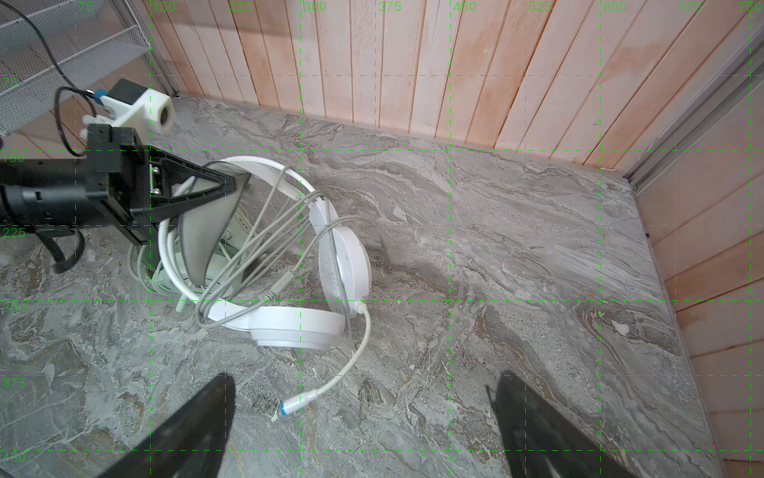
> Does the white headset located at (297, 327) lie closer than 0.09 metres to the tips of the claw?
no
